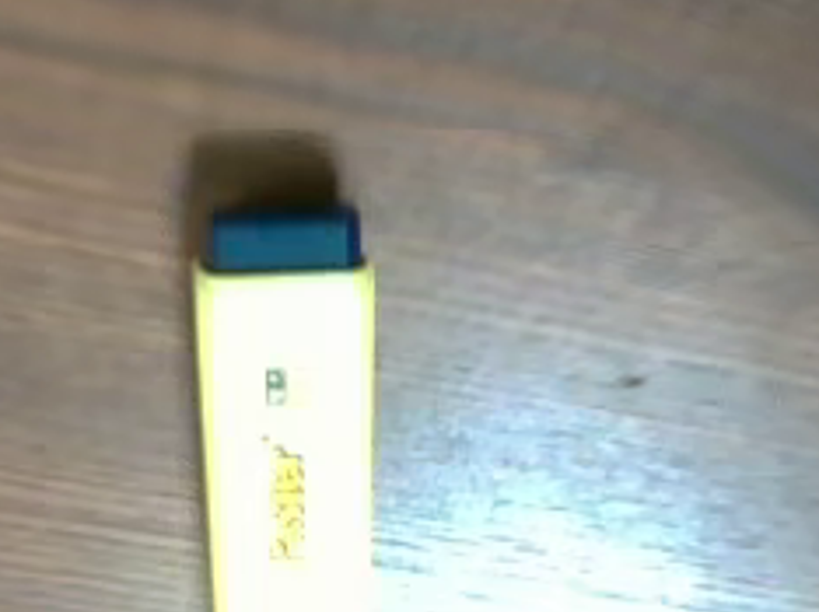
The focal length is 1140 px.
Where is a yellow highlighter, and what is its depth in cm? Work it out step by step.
Location: (285, 278)
Opposite edges: (211, 545), (369, 545)
Apparent span = 369 - 211 = 158 px
Physical span: about 2.4 cm
Distance = focal length * physical span / apparent span = 1140 * 2.4 / 158 = 17.3 cm
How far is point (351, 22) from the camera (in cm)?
16.3
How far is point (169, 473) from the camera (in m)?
0.182
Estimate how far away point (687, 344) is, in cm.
18.7
